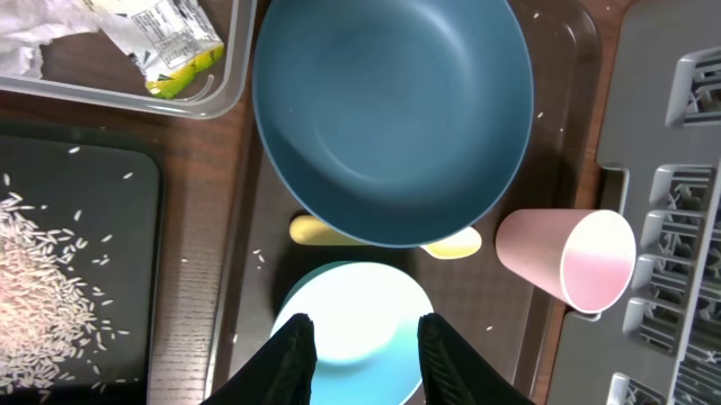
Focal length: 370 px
What's the vertical misalignment between the gripper heading and the dark blue plate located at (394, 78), seen in the wrist cam (cm)? Count down as positive.
-3.4
Give me the depth of the dark blue plate. I need it in cm.
28.3
Euclidean distance, fingertips → the light blue bowl located at (364, 303) (cm)?
19.7
